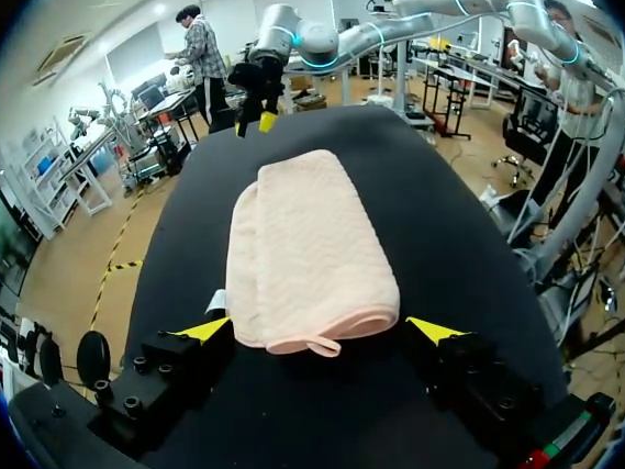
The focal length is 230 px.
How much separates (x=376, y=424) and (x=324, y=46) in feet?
2.296

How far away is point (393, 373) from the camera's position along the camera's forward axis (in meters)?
0.221

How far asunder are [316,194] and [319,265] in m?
0.130

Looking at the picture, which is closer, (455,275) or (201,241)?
(455,275)

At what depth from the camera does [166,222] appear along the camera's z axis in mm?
435

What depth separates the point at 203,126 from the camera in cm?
267.0

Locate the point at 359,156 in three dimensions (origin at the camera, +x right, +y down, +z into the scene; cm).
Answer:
(10.6, -17.6, 49.8)

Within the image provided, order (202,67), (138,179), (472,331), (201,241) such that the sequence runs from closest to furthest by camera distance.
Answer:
(472,331)
(201,241)
(202,67)
(138,179)

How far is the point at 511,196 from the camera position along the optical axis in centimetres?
86.0

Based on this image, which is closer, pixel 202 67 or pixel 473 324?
pixel 473 324

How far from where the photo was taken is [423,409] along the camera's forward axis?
185mm

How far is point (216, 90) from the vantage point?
1791mm

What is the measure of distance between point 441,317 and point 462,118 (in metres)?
3.088

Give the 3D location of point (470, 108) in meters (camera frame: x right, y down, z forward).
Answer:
(2.354, -1.886, 2.497)

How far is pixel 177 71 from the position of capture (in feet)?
9.331

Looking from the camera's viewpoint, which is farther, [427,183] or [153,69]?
[153,69]

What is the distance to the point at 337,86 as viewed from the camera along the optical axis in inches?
119.31

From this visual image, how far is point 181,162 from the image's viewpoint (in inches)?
79.83

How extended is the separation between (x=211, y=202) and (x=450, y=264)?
460mm

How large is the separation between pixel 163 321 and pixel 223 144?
1.772 ft

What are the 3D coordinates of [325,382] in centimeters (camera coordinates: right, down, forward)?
(1.5, 16.9, 22.7)

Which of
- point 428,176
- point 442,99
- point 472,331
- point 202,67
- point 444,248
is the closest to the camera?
point 472,331

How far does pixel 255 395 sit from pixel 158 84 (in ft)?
16.412
